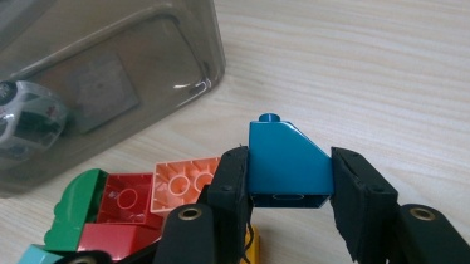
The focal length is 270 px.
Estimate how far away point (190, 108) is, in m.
0.21
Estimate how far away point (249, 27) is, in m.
0.24
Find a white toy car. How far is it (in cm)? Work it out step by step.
Pixel: (34, 111)
Opposite edges: (33, 83), (33, 155)
Span in the image = 155 - 83 = 72 px
Physical span: about 5.0 cm
Distance from the camera = focal length * physical span / span in the image = 270 * 5.0 / 72 = 18.8 cm
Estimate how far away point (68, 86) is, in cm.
23.6
